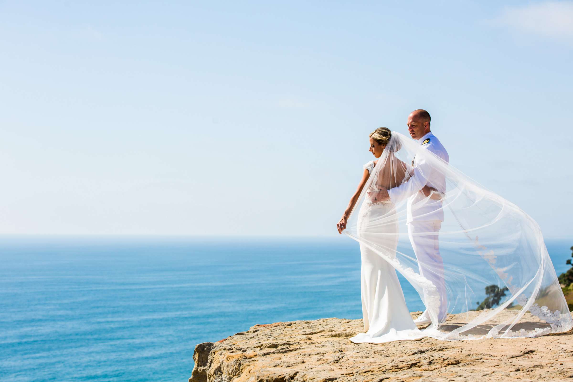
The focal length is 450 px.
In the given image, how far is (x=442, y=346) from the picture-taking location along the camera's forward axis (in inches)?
168

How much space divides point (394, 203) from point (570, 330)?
227cm

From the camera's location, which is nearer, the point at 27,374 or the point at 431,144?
the point at 431,144

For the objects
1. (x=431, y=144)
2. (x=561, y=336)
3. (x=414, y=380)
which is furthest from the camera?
(x=431, y=144)

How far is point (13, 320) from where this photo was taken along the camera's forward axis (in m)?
65.1

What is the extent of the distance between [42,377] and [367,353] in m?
51.9

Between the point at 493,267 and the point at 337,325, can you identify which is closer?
the point at 493,267

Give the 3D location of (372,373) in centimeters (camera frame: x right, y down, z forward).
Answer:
(71, 151, 376)

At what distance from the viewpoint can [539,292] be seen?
499 centimetres

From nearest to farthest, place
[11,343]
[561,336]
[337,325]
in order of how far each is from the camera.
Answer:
[561,336]
[337,325]
[11,343]

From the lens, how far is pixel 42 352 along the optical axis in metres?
52.1

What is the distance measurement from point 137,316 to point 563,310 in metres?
70.1

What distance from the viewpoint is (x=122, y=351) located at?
53.3m

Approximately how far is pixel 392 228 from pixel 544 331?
187 centimetres

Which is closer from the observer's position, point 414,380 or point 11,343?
point 414,380

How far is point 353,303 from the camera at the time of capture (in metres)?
74.9

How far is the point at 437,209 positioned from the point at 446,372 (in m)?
2.23

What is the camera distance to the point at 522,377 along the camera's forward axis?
10.5 feet

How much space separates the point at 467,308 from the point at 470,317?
0.13 metres

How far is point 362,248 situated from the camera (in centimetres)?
517

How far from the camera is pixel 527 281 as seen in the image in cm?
504

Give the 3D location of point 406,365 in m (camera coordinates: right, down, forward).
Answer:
(1.01, 1.47, 3.82)

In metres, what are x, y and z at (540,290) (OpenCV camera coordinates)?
(2.81, 1.11, 4.99)
